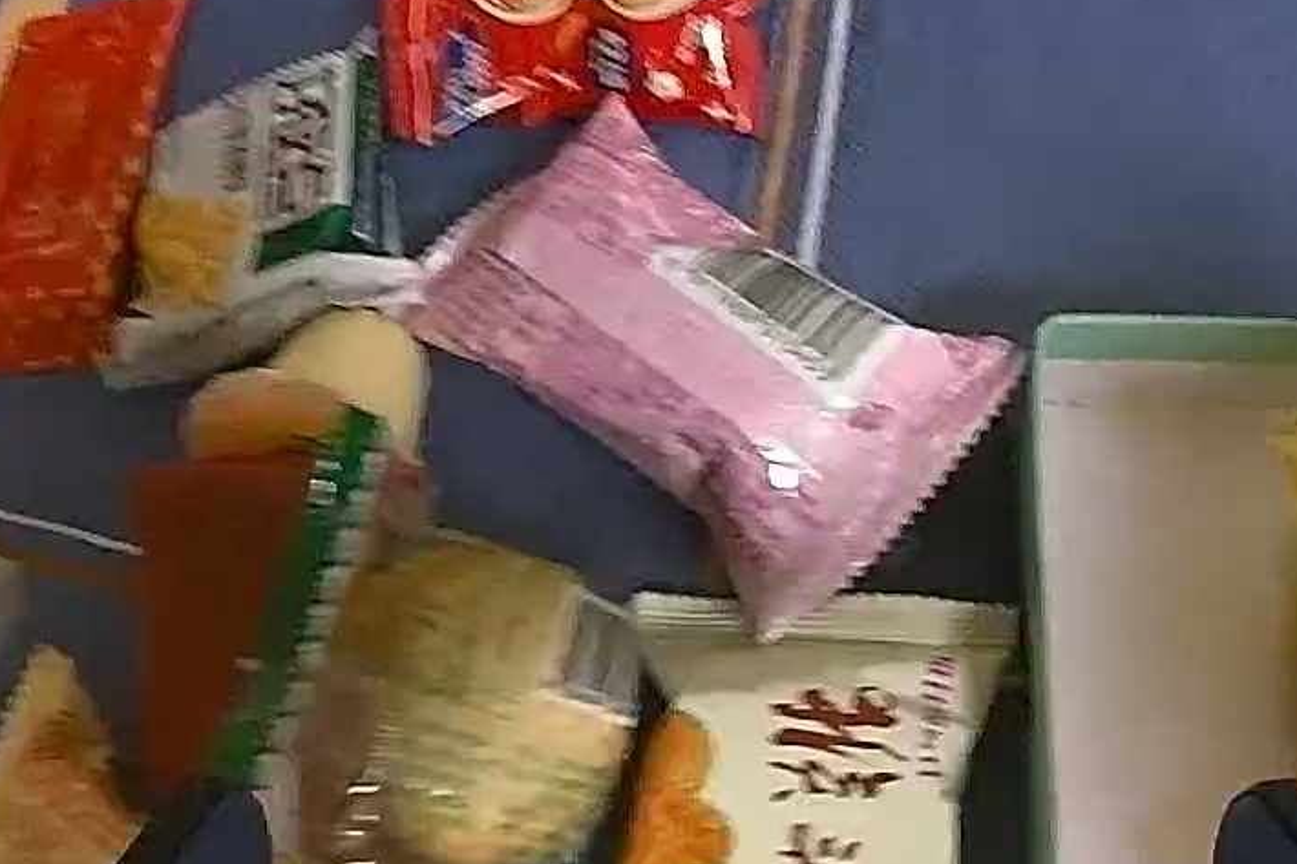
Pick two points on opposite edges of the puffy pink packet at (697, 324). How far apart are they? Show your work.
Physical size ≈ 9.0 cm
Edge pixels: (532, 177), (910, 513)
Apparent size = sqrt((910 - 532)^2 + (513 - 177)^2) = 506 px
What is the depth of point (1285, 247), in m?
0.228
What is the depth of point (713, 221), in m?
0.203
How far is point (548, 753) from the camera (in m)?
0.168
